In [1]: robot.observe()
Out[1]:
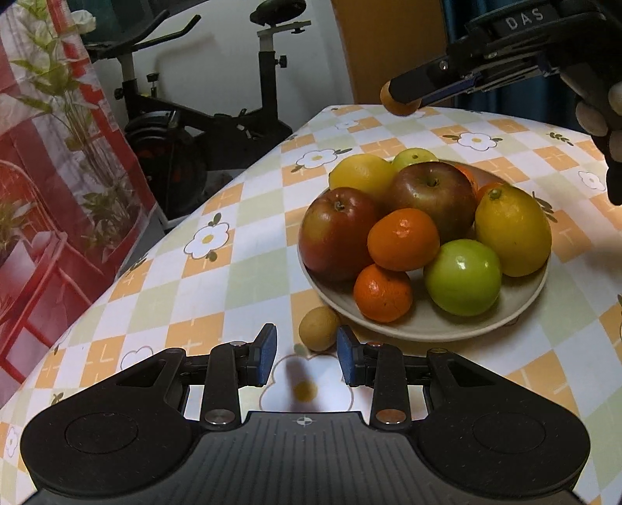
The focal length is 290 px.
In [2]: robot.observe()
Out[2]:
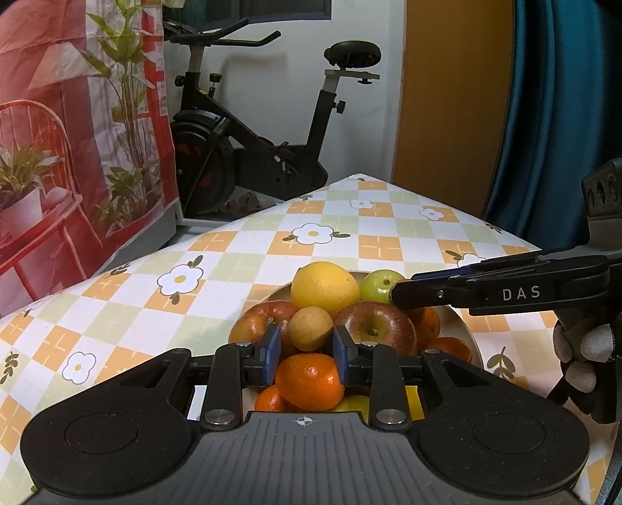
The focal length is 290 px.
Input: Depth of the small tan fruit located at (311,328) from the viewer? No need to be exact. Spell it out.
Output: Sixteen centimetres.
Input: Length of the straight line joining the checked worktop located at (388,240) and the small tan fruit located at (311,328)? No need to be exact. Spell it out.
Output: Twenty-four centimetres.
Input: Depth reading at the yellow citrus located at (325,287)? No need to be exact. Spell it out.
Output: Twenty-two centimetres.
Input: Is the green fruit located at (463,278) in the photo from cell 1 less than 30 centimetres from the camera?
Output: Yes.
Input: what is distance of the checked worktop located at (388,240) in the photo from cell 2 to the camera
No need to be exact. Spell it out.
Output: Thirty-seven centimetres.
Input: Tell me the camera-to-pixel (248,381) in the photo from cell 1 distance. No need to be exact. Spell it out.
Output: Ten centimetres.
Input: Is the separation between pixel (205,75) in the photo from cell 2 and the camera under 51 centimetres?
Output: No.
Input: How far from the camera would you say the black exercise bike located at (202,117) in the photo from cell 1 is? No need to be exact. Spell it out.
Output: Ninety-nine centimetres.
